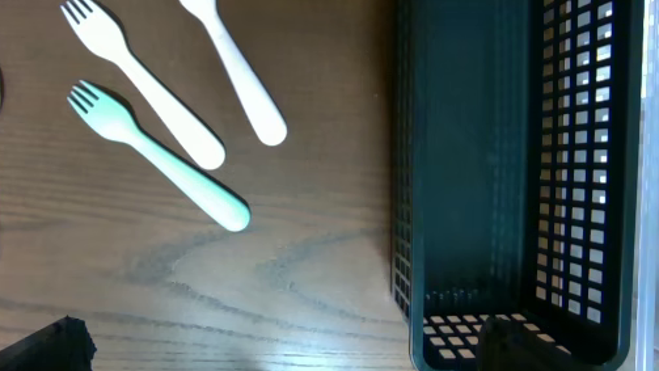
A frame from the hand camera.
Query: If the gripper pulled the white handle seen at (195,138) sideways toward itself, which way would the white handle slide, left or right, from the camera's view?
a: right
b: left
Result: a: right
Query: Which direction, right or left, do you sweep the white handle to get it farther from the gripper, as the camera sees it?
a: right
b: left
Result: b: left
